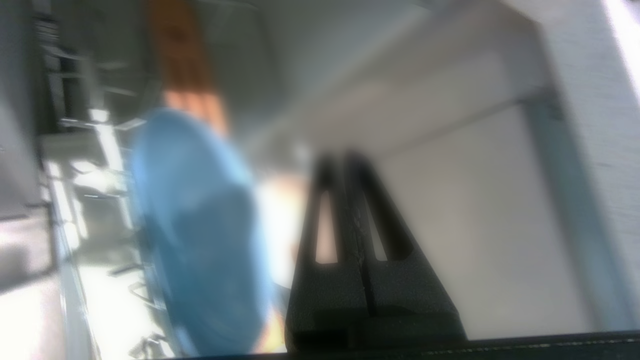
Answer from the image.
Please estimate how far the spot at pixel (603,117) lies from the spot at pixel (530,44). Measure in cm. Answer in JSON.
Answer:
{"answer_cm": 9.3}
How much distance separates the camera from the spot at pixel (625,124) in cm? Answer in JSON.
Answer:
{"answer_cm": 22.1}
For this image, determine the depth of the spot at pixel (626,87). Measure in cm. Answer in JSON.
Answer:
{"answer_cm": 22.1}
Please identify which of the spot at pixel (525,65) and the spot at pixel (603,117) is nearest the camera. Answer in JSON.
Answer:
{"answer": "spot at pixel (603,117)"}
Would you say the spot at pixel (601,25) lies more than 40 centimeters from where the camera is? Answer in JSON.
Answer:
{"answer": false}
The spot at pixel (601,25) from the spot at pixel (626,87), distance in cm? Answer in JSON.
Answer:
{"answer_cm": 4.9}
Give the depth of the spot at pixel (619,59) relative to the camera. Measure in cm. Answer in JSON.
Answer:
{"answer_cm": 22.4}
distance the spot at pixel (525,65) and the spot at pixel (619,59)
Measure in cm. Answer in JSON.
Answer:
{"answer_cm": 7.0}
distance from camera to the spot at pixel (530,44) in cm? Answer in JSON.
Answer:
{"answer_cm": 28.2}
